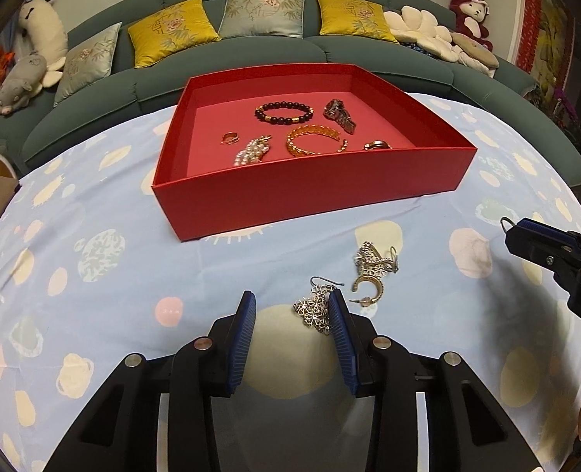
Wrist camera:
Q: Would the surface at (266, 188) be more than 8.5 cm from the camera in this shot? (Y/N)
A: Y
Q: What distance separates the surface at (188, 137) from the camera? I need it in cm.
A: About 21.4 cm
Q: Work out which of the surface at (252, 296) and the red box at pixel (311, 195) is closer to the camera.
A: The surface at (252, 296)
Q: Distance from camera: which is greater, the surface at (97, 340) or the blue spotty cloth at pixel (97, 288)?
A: The blue spotty cloth at pixel (97, 288)
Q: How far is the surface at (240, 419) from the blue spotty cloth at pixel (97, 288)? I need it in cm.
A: About 12.8 cm
